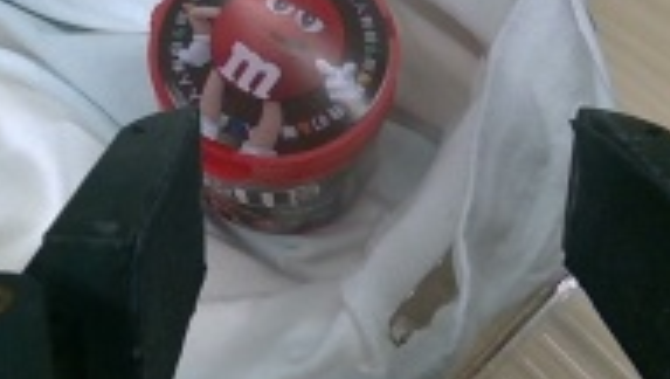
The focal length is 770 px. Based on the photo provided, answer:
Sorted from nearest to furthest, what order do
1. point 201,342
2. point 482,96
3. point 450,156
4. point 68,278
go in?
point 68,278, point 482,96, point 450,156, point 201,342

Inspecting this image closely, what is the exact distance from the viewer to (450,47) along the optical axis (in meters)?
0.260

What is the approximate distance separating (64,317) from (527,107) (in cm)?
11.5

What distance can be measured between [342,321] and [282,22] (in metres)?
0.075

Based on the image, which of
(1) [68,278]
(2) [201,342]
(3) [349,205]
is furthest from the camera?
(3) [349,205]

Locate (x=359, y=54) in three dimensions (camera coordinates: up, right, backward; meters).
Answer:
(0.034, 0.006, -0.191)

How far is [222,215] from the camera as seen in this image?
24.2 centimetres

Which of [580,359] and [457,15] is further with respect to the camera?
[580,359]

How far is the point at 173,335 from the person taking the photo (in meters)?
0.085

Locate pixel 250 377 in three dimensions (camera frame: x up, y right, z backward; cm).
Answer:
(-4.2, -1.9, -17.9)

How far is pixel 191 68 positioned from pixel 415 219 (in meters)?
0.067

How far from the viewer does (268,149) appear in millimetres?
184

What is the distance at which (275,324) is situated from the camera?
0.632 feet

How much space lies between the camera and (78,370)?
7.5 cm

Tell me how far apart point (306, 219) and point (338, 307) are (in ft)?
0.190

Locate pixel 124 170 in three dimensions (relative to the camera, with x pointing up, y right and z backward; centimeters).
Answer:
(0.2, -2.4, -8.5)

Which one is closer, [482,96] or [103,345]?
[103,345]

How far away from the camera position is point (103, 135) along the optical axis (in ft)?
0.813

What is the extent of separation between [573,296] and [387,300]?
0.109 m

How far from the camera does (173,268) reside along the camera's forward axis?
84 mm

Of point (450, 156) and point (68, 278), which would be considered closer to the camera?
point (68, 278)

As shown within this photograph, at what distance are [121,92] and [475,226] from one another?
0.146 metres

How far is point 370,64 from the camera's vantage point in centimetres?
19.1
